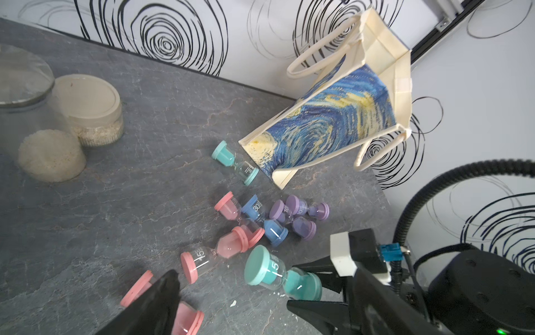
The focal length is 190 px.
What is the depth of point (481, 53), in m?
0.543
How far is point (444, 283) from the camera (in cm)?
17.6
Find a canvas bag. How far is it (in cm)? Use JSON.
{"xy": [355, 106], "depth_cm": 32.9}
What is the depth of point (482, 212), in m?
0.536
